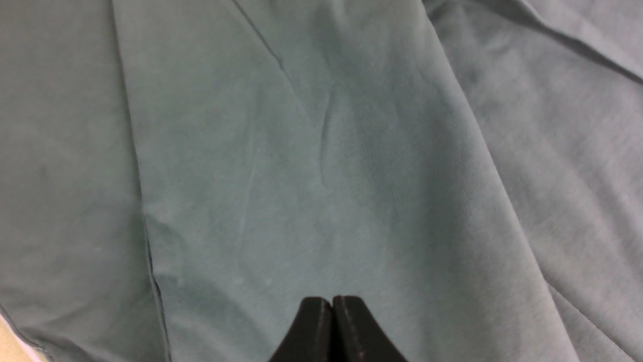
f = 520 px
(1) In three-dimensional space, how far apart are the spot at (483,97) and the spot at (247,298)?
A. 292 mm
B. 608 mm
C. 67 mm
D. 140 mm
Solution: D
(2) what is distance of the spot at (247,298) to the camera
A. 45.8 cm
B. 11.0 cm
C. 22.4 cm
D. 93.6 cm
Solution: C
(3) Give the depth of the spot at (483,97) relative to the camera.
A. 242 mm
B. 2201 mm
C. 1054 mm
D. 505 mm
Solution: A
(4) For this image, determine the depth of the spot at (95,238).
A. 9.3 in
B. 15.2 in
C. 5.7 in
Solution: A
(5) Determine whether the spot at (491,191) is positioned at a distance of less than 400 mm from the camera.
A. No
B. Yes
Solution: B
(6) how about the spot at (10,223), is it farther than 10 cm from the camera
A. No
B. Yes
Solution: B
